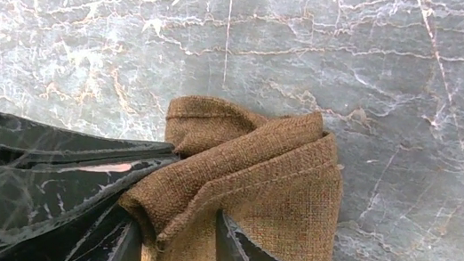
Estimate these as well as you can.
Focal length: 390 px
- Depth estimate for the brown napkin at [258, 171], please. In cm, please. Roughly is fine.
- About 15 cm.
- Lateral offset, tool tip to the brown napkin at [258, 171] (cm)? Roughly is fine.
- 3 cm right.
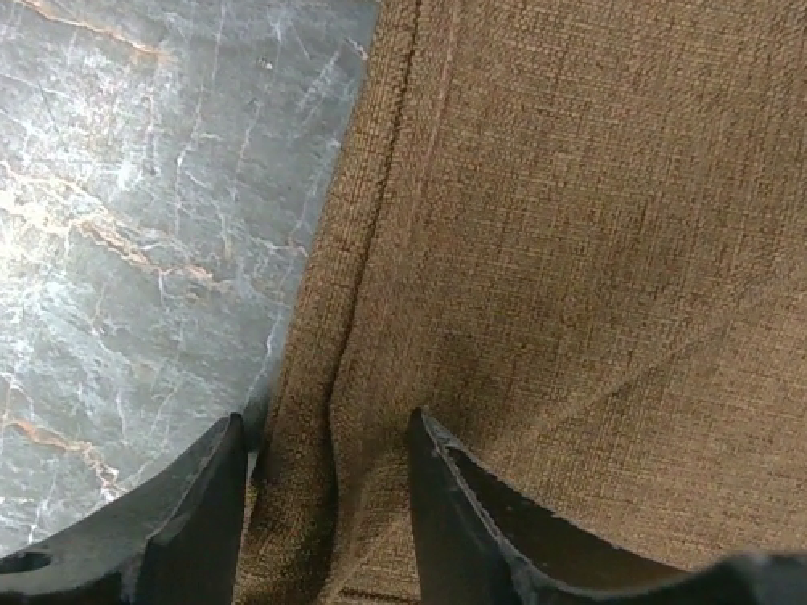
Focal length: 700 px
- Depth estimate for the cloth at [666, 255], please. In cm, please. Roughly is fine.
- About 14 cm.
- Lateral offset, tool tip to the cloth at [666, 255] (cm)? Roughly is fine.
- 7 cm right.
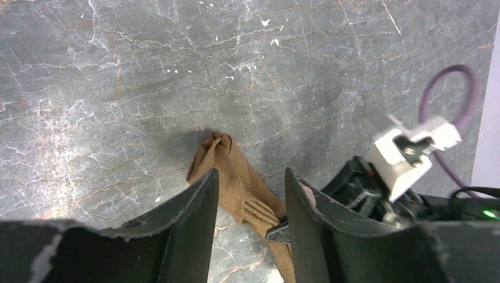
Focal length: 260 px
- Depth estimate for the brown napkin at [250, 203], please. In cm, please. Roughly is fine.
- About 27 cm.
